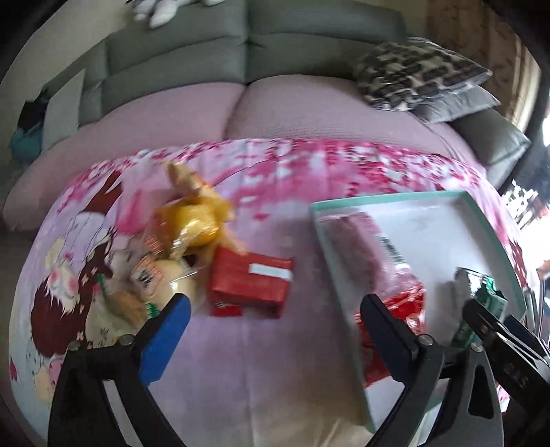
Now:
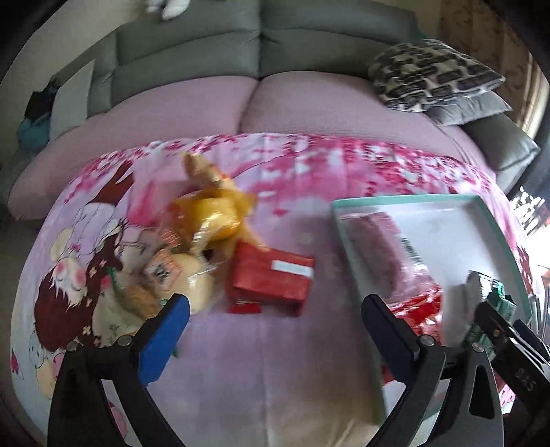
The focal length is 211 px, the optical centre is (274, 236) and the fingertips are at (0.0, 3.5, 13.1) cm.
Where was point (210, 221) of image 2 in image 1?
[188, 228]
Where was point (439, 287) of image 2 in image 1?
[421, 285]
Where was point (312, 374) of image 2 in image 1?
[295, 376]
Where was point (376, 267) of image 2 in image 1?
[355, 267]
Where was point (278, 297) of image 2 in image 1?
[256, 299]
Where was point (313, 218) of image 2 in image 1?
[294, 221]
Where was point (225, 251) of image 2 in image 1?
[206, 256]
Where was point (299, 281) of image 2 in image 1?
[277, 283]
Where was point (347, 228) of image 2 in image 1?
[326, 230]
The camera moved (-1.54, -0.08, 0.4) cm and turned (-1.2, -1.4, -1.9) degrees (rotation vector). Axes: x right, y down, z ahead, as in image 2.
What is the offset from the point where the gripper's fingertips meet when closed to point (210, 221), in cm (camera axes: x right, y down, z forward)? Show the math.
In image 1: (188, 228)
Lens distortion: too large to triangulate
Estimated depth ≈ 16.1 cm
Right of the camera = (x - centre x) · depth / focal length = (210 - 274) · 16.1 / 211 = -4.9 cm
Down from the camera = (y - centre y) · depth / focal length = (221 - 236) · 16.1 / 211 = -1.1 cm
From the fingertips = (right, down, depth) - fingertips = (-4.9, -1.1, 16.1) - (0.0, 3.5, 13.1) = (-4.9, -4.6, 3.0) cm
Between the fingers? no
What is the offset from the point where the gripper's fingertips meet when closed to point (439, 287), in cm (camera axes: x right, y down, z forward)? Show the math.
In image 1: (421, 285)
Lens distortion: too large to triangulate
Estimated depth ≈ 13.8 cm
Right of the camera ≈ 14.3 cm
Down from the camera ≈ 4.5 cm
From the fingertips = (right, down, depth) - fingertips = (14.3, 4.5, 13.8) - (0.0, 3.5, 13.1) = (14.3, 1.0, 0.7) cm
Between the fingers? no
